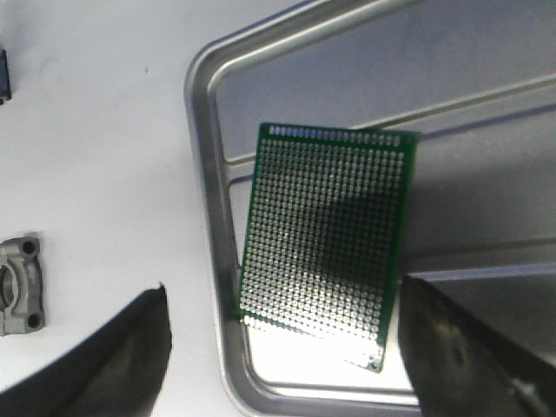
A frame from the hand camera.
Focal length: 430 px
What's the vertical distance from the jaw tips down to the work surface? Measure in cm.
4.3
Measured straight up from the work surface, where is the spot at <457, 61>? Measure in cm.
0.0
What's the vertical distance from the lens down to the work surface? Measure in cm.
14.5
